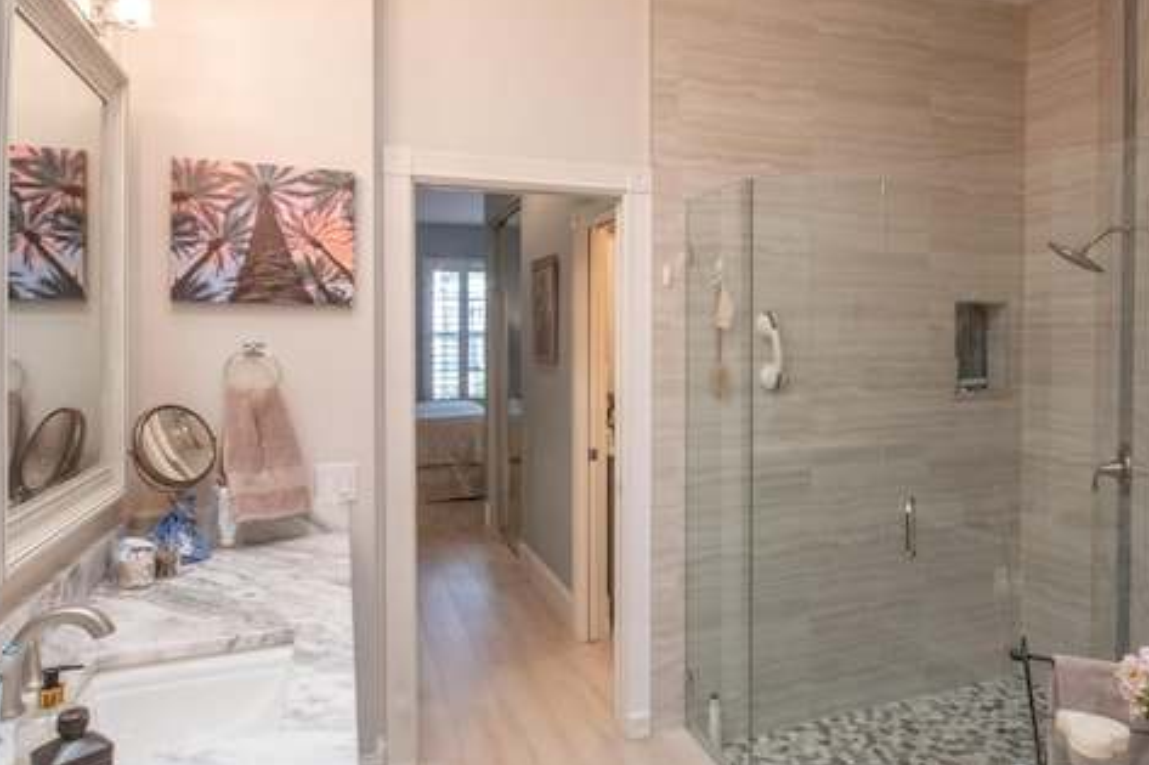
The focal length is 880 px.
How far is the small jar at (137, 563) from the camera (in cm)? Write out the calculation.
Endpoints: (134, 536), (134, 589)
True size ~ 12.3 cm
Size in pixels = 589 - 536 = 53 px
Distance from the camera = focal length * true size / size in pixels = 880 * 12.3 / 53 = 204.2 cm
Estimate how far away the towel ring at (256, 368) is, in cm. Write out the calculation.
Endpoints: (223, 370), (282, 370)
True size ~ 17.0 cm
Size in pixels = 282 - 223 = 59 px
Distance from the camera = focal length * true size / size in pixels = 880 * 17.0 / 59 = 253.6 cm
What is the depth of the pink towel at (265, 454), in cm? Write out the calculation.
Endpoints: (254, 387), (272, 520)
True size ~ 37.3 cm
Size in pixels = sqrt((272 - 254)**2 + (520 - 387)**2) = 134 px
Distance from the camera = focal length * true size / size in pixels = 880 * 37.3 / 134 = 245.0 cm
